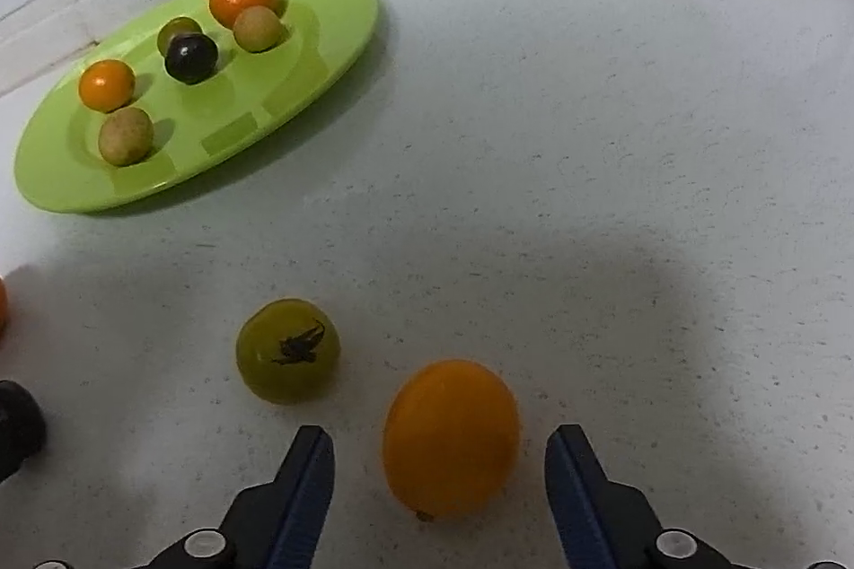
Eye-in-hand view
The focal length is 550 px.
Does the dark fruit @ (20,406) appear to the left or to the right of the green plate @ (307,69) in the frame?
(A) left
(B) right

A

With the green plate @ (307,69) as the goal, is the required motion of the yellow-orange fruit @ (451,437) to the left or to the right in the image?
(A) left
(B) right

A

To get the green plate @ (307,69) to the dark fruit @ (20,406), which way does it have to go in the frame: down or up?
(A) down
(B) up

A

which way would the green tomato-like fruit @ (289,352) have to go, left or right, to be in the middle of the frame horizontally?
(A) right
(B) left

A

Is the yellow-orange fruit @ (451,437) too wide for the fingers, given they open to 20 mm?
(A) Yes
(B) No

A

